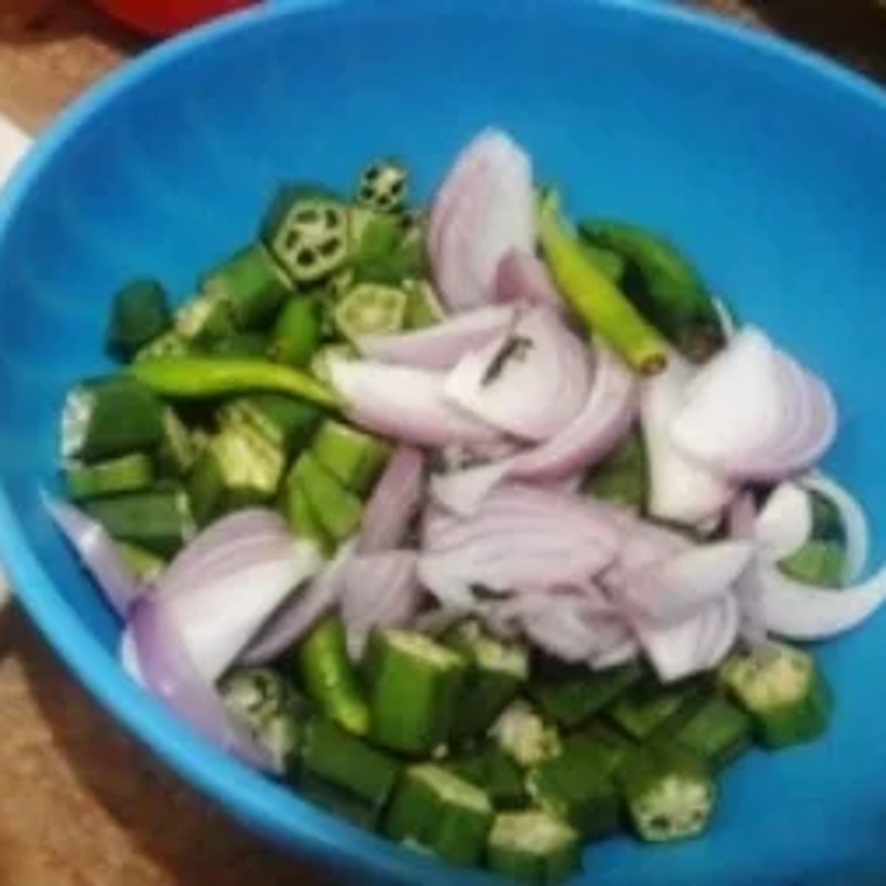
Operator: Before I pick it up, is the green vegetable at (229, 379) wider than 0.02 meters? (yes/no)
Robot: no
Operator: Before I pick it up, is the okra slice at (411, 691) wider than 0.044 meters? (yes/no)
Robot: no
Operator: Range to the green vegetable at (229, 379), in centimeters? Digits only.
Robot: 77.0
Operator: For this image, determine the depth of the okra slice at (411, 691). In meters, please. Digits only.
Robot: 0.712
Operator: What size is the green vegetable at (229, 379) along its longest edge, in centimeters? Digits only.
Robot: 4.8
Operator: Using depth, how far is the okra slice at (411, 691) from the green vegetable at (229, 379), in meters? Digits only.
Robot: 0.096
